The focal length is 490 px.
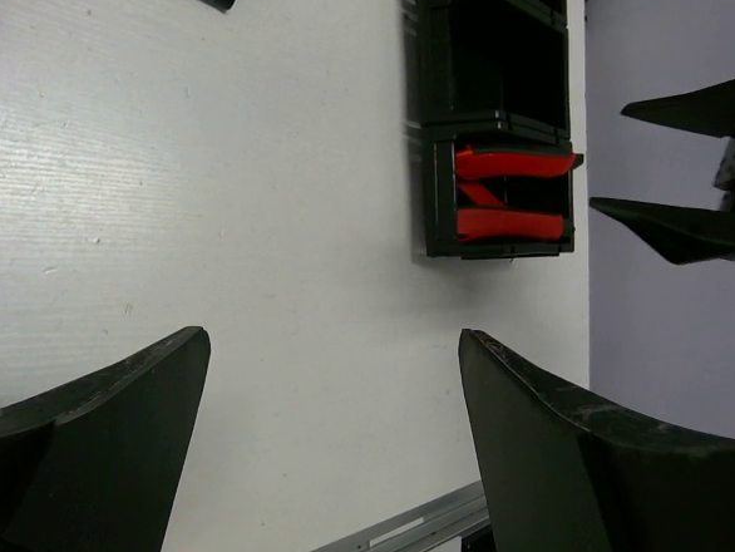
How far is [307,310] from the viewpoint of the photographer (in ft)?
1.302

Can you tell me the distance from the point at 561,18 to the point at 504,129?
0.176m

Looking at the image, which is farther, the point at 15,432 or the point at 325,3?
the point at 325,3

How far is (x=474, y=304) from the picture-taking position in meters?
0.546

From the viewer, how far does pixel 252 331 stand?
36.3 centimetres

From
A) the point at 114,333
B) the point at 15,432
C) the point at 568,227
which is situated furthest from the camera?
the point at 568,227

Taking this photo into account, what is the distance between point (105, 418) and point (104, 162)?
0.256m

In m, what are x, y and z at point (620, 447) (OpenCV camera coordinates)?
(0.032, 0.022, 0.063)

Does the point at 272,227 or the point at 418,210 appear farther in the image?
the point at 418,210

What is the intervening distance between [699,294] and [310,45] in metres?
0.630

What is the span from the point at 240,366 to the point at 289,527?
5.45 inches

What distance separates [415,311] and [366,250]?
0.280 ft

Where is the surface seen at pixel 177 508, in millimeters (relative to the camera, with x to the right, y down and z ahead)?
(-128, 157, 322)

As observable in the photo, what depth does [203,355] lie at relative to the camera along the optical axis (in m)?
0.147

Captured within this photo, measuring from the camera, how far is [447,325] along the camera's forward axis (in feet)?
1.684

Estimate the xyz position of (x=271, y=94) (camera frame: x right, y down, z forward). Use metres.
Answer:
(-0.074, -0.139, 0.377)

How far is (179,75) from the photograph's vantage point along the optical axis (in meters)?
0.329

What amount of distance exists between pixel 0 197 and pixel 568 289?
65.1 cm

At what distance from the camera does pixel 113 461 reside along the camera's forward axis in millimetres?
91

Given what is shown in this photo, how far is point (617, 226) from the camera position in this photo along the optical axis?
2.553ft

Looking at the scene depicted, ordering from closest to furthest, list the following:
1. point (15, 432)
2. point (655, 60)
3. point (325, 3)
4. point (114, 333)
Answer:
1. point (15, 432)
2. point (114, 333)
3. point (325, 3)
4. point (655, 60)

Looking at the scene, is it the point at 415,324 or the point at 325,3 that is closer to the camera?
the point at 325,3

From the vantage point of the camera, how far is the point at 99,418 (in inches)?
3.39
